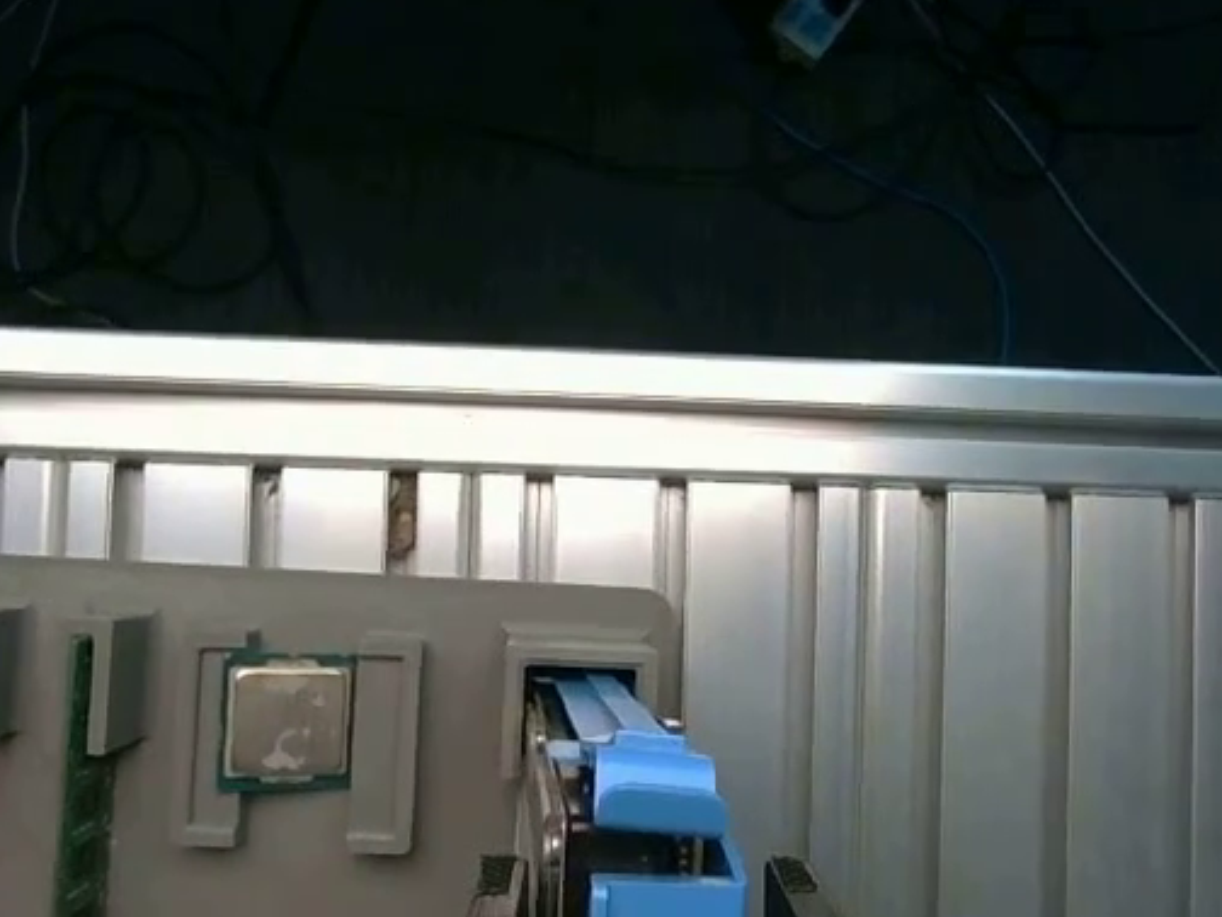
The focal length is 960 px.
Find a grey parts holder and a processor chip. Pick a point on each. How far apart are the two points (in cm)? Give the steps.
Grey parts holder: at (69, 680), depth ≈ 24.5 cm
Processor chip: at (289, 699), depth ≈ 26.0 cm
Gap in the image plane ≈ 5.3 cm
Depth gap = 26.0 − 24.5 = 1.5 cm
Distance = √(gap in the image plane² + depth gap²) = √(5.3² + 1.5²) = 5.5 cm
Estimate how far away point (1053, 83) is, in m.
1.153
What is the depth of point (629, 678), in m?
0.259
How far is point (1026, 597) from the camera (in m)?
0.291
